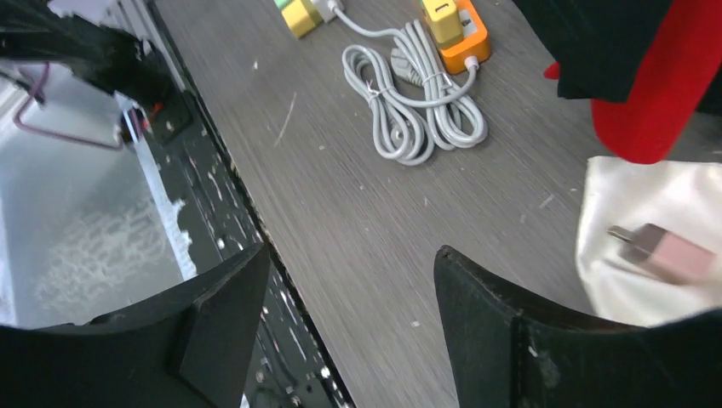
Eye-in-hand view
**Question:** Which direction in the image should the cream cloth at [621, 204] move to be in line with the gripper? Say right or left.
**Answer:** Left.

**Question:** Which lateral side of the fingertips, as seen in the photo, is the plug at [662, 251] on?
**Answer:** Right.

**Question:** would the gripper's fingertips end up beyond the cream cloth at [621, 204] after going 8cm forward?
**Answer:** No.

